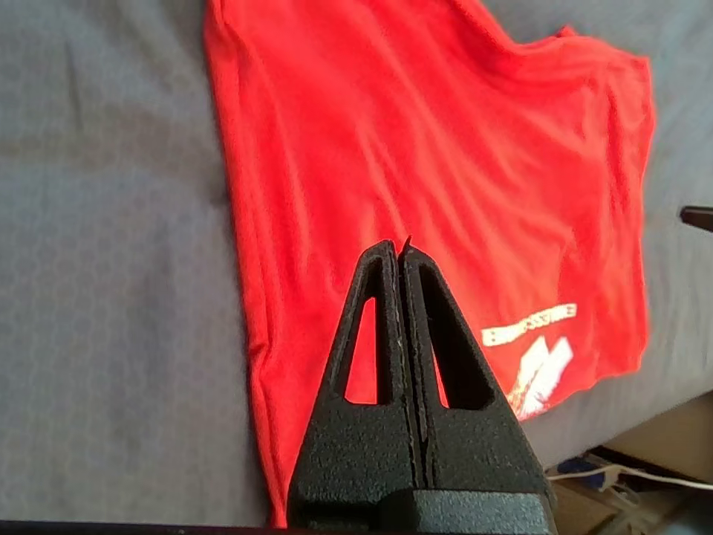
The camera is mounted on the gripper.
What's the distance from my viewpoint to point x=670, y=496? Roughly is fine.
122 centimetres
Let me know whether the T-shirt near x=441, y=163 is farther from the camera than 15 centimetres. Write 1 for yes and 0 for no.
1
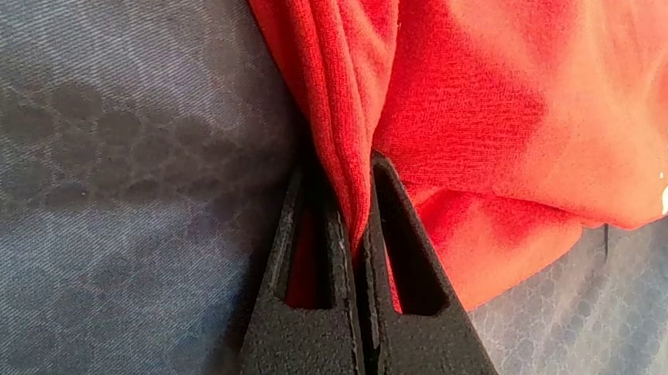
What's the distance from my viewpoint to point x=111, y=28? Roughly is fine.
6 centimetres
Let me know whether the red cloth near x=498, y=45 is farther from the camera than 5 centimetres. Write 1 for yes and 0 for no.
1
